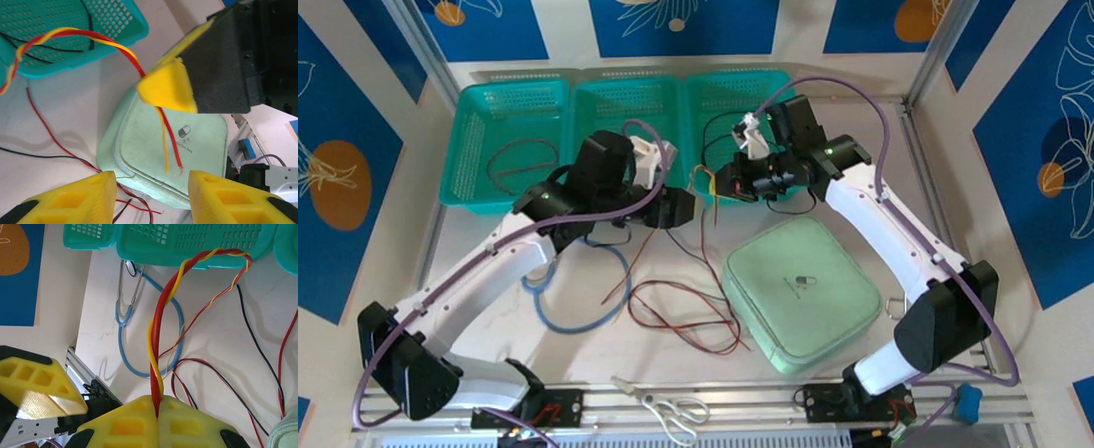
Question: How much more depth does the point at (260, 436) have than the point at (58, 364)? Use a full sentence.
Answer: Compared with the point at (58, 364), the point at (260, 436) is farther from the lens by 14.3 cm.

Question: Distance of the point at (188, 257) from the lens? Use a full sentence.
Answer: The camera depth at the point at (188, 257) is 24.9 cm.

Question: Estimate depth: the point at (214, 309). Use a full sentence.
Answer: The point at (214, 309) is at a depth of 33.8 cm.

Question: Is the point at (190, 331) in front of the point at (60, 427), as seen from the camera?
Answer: yep

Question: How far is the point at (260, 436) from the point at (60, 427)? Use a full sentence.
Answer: The distance separating the point at (260, 436) and the point at (60, 427) is roughly 38.6 cm.

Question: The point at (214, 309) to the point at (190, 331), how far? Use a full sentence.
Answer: The segment joining the point at (214, 309) and the point at (190, 331) has a length of 6.1 cm.

